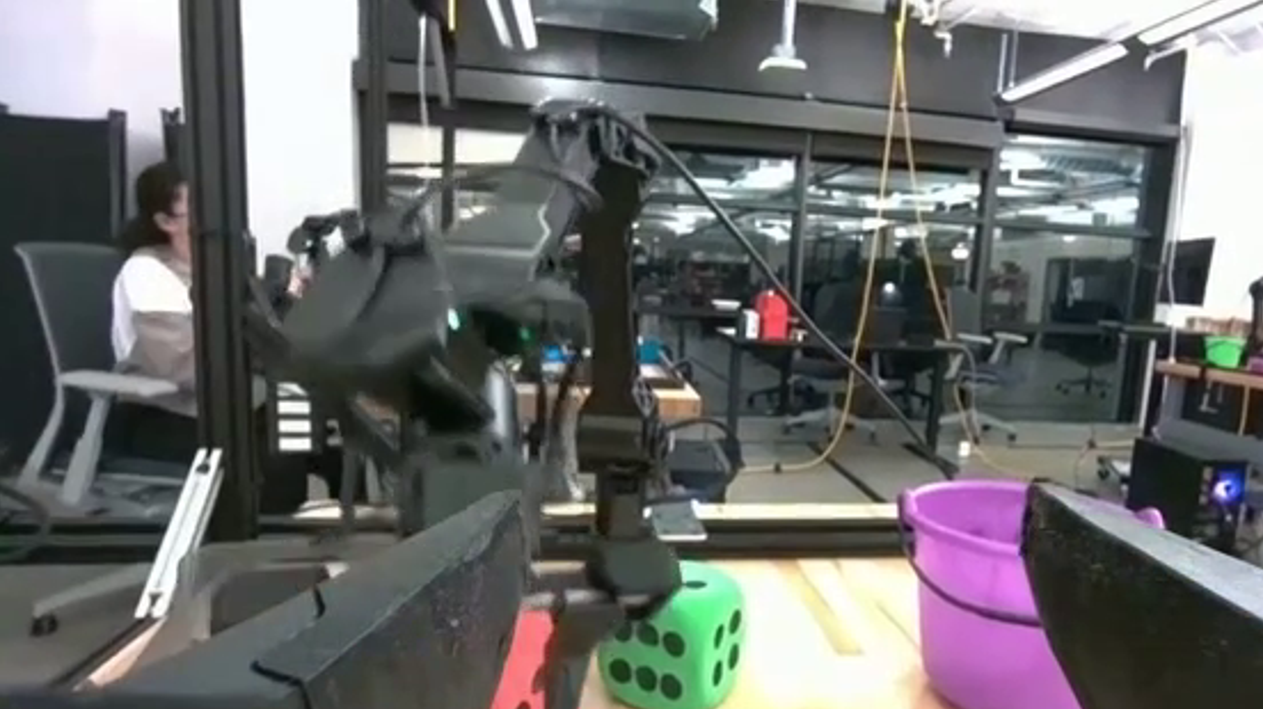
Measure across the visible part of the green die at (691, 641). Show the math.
Actual size ≈ 10.1 cm
Edge pixels: (630, 706), (740, 592)
Size in pixels = √((740 - 630)² + (706 - 592)²) = 158 px
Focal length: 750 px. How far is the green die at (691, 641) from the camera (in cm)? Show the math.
Depth = focal length × actual size / size in pixels = 750 × 10.1 / 158 = 47.9 cm
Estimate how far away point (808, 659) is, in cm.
56.1
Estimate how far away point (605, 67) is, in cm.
435.6
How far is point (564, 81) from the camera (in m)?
4.321
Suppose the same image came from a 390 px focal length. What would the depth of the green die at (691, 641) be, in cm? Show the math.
Depth = focal length × actual size / size in pixels = 390 × 10.1 / 158 = 24.9 cm
